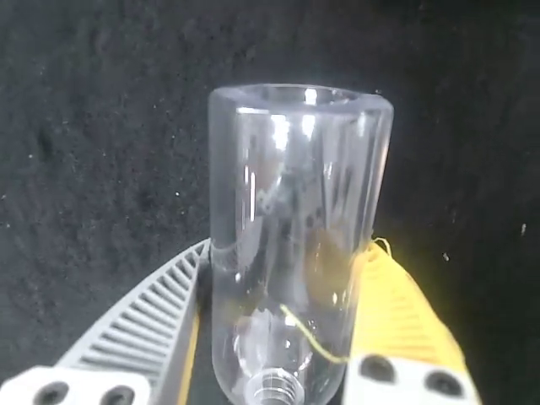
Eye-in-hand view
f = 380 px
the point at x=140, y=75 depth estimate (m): 0.13
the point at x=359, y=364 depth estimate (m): 0.08
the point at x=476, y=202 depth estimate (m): 0.14
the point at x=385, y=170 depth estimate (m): 0.13
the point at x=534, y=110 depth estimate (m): 0.13
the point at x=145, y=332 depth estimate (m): 0.09
